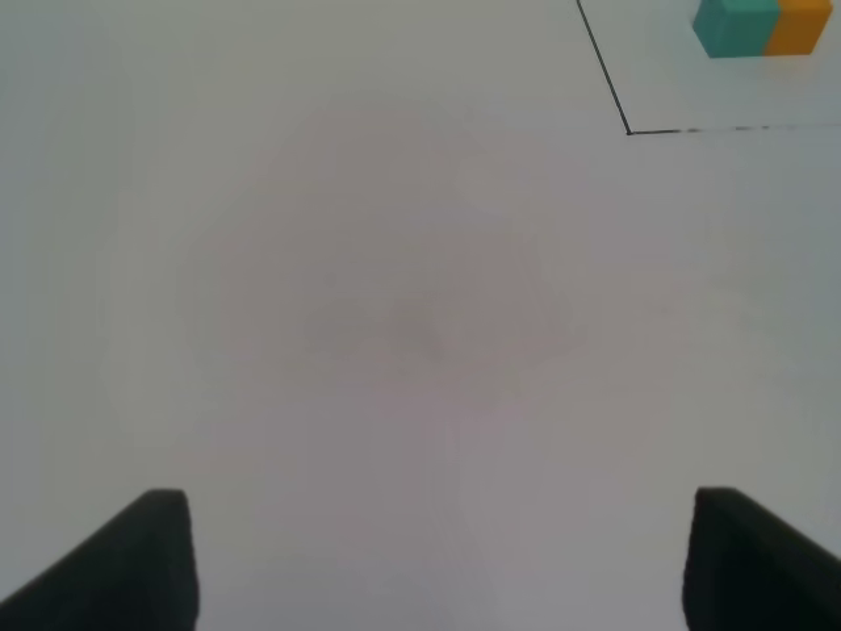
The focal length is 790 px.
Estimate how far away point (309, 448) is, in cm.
36.7
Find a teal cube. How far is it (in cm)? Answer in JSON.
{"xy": [731, 26], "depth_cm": 53.9}
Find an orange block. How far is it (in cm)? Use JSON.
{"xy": [802, 23], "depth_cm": 54.0}
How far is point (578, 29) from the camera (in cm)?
56.8
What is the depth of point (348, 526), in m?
0.346
